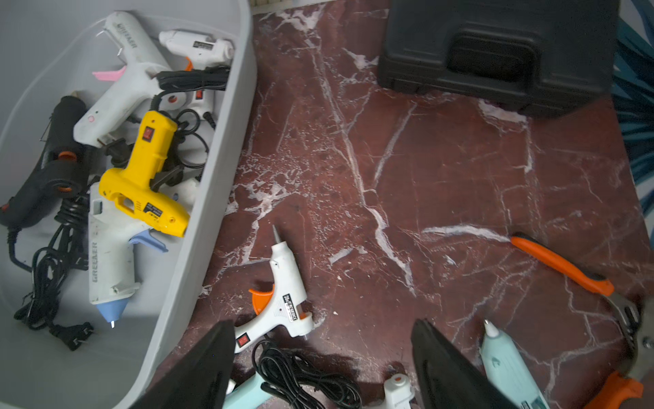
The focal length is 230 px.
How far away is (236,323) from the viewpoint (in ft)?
0.973

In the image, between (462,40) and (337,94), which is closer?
(462,40)

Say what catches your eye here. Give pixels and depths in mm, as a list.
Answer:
- black hard case (496, 53): 254 mm

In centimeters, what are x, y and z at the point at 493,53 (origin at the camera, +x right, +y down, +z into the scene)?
(19.1, -15.3, 25.4)

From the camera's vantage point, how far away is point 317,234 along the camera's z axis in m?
0.301

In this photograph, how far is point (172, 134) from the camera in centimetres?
27.7

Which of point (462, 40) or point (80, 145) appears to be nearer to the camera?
point (462, 40)

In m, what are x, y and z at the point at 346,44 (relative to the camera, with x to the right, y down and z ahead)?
(0.036, -0.209, 0.328)

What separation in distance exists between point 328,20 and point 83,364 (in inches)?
20.52

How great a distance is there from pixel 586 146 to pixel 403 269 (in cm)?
26.7

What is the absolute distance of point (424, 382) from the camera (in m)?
0.086

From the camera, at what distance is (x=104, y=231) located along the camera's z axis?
10.93 inches

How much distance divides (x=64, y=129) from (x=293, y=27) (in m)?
0.331

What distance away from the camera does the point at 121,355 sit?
28.6 centimetres

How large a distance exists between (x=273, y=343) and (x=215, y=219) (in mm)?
147

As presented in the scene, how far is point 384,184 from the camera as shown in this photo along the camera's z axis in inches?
11.85

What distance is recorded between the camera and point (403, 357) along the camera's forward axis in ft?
0.903
